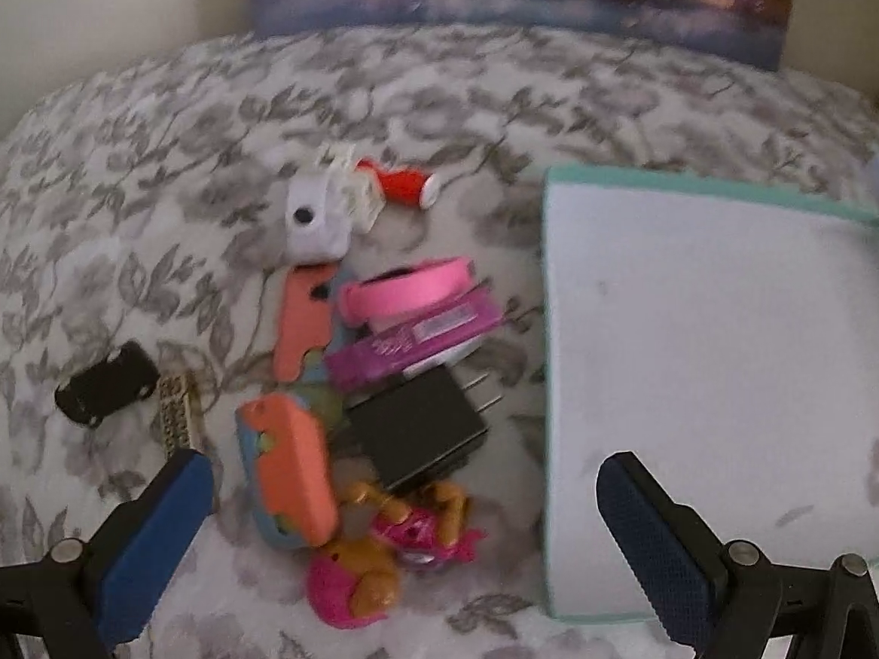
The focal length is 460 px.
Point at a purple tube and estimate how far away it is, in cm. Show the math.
Pixel: (449, 324)
Endpoints: (330, 379), (495, 303)
Apparent span = √((495 - 330)² + (379 - 303)²) = 182 px
Actual span ≈ 8.1 cm
Depth = focal length · actual span / apparent span = 460 · 8.1 / 182 = 20.5 cm
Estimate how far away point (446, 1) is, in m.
0.392
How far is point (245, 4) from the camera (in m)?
0.484
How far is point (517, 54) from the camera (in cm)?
36.6
